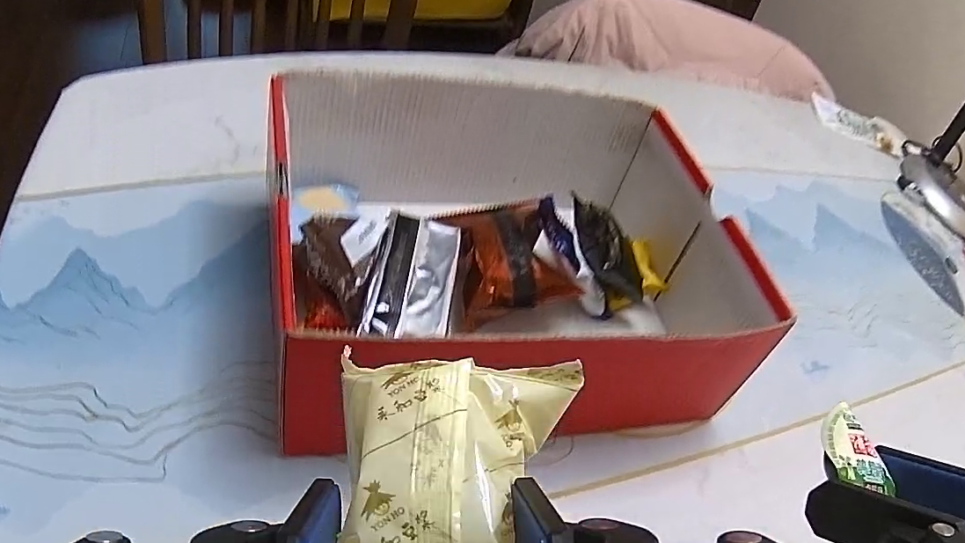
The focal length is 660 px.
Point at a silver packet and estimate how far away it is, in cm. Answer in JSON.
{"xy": [409, 301], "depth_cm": 36.0}
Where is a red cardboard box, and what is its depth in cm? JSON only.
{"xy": [423, 146], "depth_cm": 44.6}
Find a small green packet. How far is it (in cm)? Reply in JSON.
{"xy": [849, 448], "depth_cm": 17.5}
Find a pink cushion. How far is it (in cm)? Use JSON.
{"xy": [648, 31], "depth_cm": 86.4}
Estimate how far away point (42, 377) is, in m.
0.338
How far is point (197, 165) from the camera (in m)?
0.473
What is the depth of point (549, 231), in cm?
41.7
